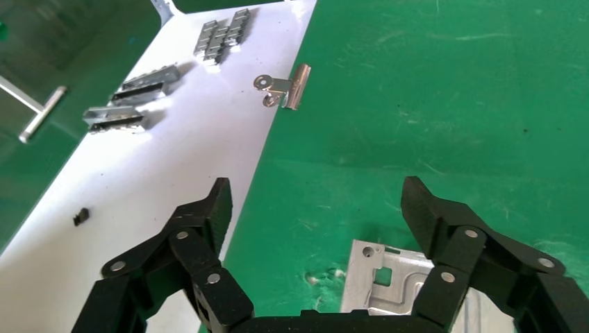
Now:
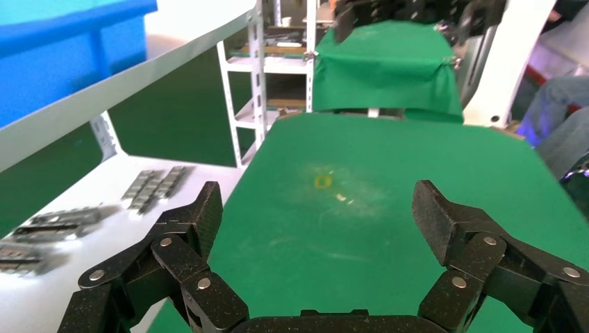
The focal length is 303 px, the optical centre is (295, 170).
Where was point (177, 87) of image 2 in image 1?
out of view
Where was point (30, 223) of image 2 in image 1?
[121, 89]
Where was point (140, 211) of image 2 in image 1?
[216, 62]
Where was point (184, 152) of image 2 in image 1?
hidden
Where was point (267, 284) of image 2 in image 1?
[387, 80]
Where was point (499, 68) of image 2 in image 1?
out of view
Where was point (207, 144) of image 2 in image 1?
hidden
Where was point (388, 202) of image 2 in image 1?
out of view
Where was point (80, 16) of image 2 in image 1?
out of view
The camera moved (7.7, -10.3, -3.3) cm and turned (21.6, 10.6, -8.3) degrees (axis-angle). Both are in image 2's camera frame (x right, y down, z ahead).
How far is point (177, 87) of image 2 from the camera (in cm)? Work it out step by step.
Match in image 1: out of view, so can't triangulate
Depth by eye ≈ 299.3 cm
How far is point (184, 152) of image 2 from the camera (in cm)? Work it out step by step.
Match in image 1: hidden, so can't triangulate
Depth by eye ≈ 205.9 cm
